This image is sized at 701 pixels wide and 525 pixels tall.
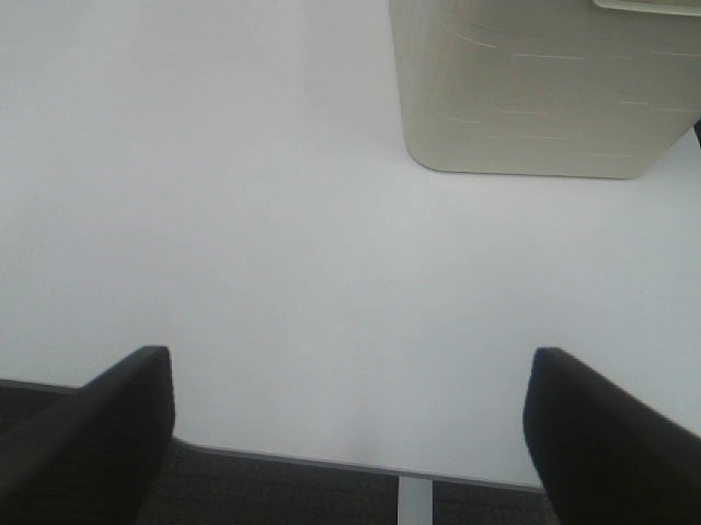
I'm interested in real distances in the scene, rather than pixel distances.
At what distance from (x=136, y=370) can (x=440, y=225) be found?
1.138 ft

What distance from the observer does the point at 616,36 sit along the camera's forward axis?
32.5 cm

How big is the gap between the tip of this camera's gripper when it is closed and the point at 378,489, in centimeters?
23.8

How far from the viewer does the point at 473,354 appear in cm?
37.0

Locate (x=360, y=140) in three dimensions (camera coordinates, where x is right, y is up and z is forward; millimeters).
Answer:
(9, 89, 474)

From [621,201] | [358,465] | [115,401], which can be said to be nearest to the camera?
[115,401]

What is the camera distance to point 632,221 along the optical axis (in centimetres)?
44.2

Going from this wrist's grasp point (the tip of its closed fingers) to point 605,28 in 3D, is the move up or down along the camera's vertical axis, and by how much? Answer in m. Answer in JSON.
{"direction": "up", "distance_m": 0.155}

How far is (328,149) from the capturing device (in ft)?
1.528

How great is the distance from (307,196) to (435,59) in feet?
0.476

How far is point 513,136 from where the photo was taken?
0.414 m

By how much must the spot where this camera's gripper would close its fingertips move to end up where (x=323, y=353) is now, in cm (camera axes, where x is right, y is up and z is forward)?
(-1.8, -4.2, 24.3)

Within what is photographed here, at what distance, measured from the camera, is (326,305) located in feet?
1.259

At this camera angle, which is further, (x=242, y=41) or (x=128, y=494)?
(x=242, y=41)

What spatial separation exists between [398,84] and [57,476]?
0.471 m

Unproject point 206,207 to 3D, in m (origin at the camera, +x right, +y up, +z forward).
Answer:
(-0.112, 0.028, 0.425)

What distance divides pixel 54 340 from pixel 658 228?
1.476 ft

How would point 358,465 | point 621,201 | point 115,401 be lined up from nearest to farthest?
point 115,401, point 358,465, point 621,201

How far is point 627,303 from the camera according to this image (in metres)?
0.399

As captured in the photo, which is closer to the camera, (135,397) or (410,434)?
(135,397)

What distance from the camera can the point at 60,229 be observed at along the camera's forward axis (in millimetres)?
405

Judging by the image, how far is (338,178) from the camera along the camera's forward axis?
1.472ft

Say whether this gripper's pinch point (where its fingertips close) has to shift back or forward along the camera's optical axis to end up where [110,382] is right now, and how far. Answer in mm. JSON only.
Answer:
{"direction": "back", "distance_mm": 24}

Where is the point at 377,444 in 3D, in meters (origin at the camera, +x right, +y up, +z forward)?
(0.016, -0.122, 0.333)

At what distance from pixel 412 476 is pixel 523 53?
0.264 metres

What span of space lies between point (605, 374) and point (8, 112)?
1.649ft

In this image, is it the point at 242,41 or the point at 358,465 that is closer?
the point at 358,465
